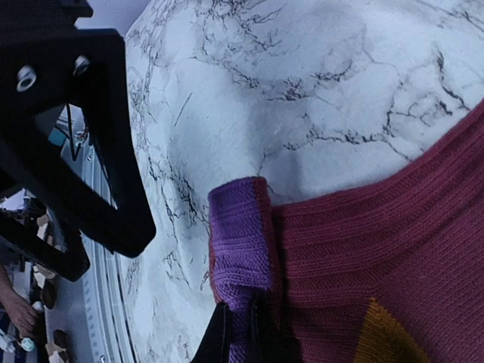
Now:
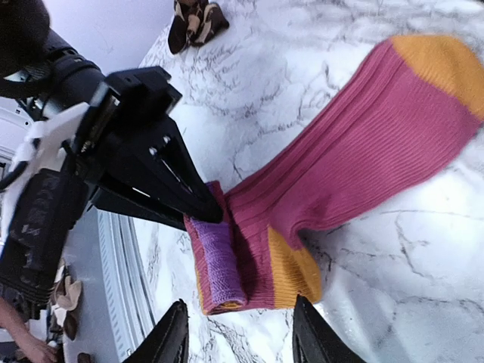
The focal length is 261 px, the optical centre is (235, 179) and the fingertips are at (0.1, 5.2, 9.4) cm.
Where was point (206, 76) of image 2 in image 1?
[227, 23]
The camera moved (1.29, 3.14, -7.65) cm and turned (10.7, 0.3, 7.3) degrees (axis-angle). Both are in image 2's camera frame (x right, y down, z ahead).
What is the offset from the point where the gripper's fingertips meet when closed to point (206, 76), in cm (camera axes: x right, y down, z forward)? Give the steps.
In image 1: (227, 23)
Lens distortion: too large to triangulate
Estimated depth ≈ 28.2 cm
Right of the camera ≈ -3.4 cm
Down from the camera ≈ -11.9 cm
From the fingertips = (right, down, depth) - fingertips = (-3.4, -11.9, 28.2) - (0.1, 5.2, 9.4) = (-3.5, -17.1, 18.8) cm
Between the fingers? no
